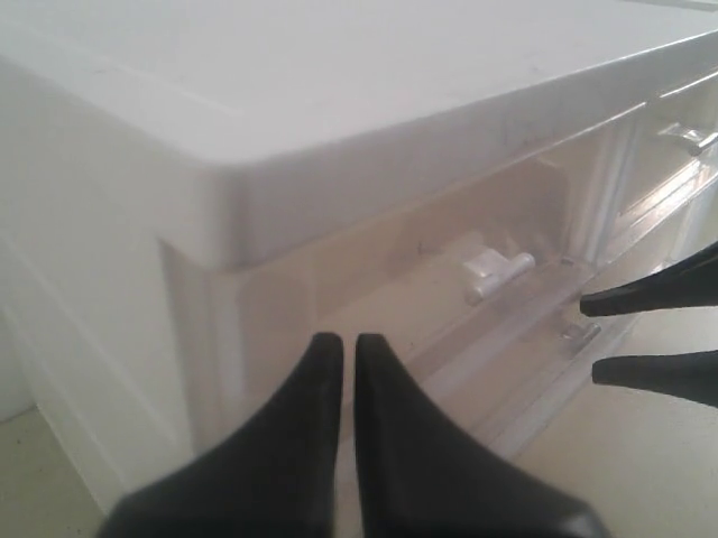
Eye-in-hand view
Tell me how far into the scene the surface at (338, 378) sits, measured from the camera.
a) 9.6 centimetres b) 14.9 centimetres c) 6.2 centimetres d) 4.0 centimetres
a
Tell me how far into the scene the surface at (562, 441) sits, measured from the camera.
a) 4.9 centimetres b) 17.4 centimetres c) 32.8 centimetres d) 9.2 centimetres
c
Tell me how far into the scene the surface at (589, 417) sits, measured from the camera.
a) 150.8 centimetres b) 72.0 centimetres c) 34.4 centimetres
c
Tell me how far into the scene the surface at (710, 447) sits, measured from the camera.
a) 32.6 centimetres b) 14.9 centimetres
a
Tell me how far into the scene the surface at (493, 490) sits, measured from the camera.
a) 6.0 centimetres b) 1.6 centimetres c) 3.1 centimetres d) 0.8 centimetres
a
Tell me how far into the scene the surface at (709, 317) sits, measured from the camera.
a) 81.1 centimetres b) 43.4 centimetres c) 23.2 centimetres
b
